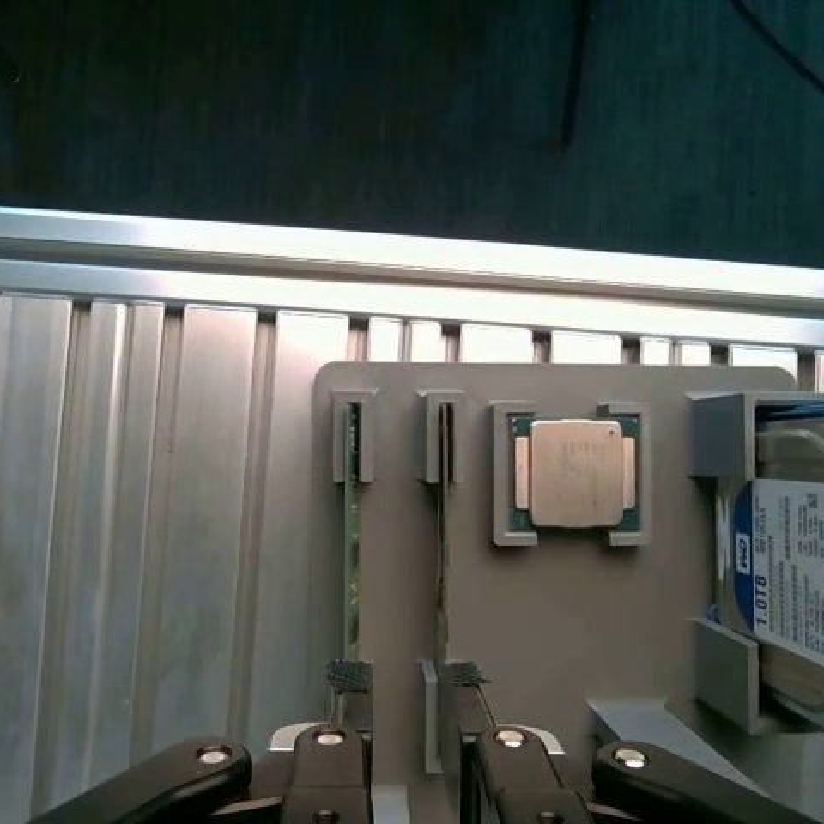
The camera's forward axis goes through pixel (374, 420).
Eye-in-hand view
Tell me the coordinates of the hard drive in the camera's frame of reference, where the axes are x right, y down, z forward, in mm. (145, 38, 218)
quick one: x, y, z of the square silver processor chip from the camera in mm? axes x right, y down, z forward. (81, 14, 271)
